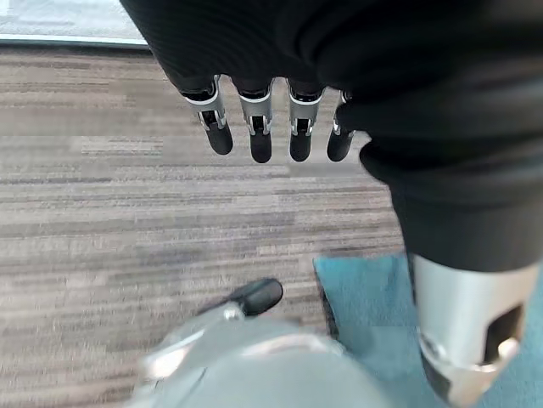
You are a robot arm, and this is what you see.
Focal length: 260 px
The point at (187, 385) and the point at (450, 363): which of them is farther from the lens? The point at (187, 385).
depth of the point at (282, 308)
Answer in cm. 55.6 centimeters.
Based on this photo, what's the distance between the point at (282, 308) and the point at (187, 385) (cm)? 37.2 centimeters.
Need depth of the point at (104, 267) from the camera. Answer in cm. 51.9 centimeters.
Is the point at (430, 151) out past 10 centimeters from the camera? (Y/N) N.
